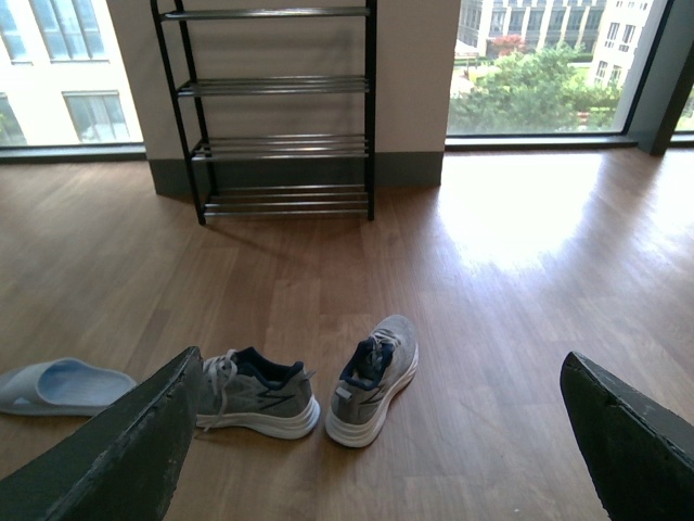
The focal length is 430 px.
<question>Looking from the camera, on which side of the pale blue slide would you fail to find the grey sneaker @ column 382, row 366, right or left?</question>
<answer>Left.</answer>
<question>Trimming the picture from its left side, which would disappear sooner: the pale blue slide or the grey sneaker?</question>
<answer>The pale blue slide.</answer>
